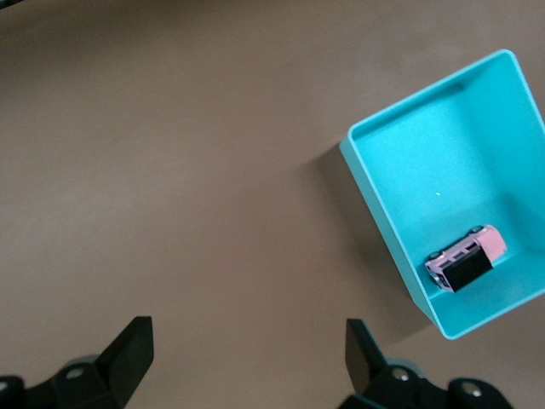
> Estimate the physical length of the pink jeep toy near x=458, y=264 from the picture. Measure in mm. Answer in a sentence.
Judging from the image, the pink jeep toy near x=458, y=264 is about 132 mm long.
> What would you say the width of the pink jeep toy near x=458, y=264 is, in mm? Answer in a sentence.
The pink jeep toy near x=458, y=264 is approximately 60 mm in width.
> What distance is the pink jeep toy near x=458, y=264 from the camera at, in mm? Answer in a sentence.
Seen from the camera, the pink jeep toy near x=458, y=264 lies at a depth of 497 mm.
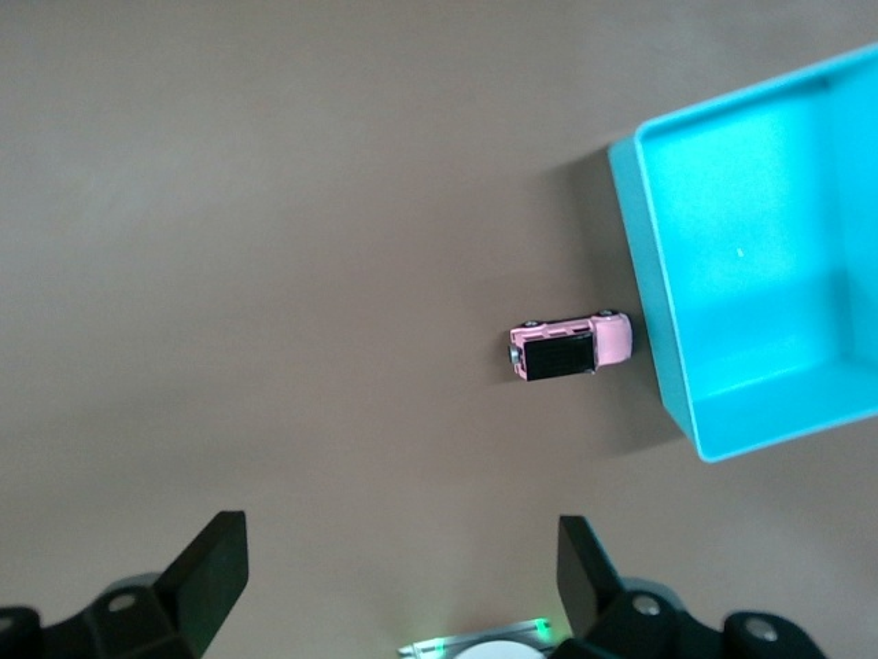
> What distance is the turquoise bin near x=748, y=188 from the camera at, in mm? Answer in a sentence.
Seen from the camera, the turquoise bin near x=748, y=188 lies at a depth of 544 mm.
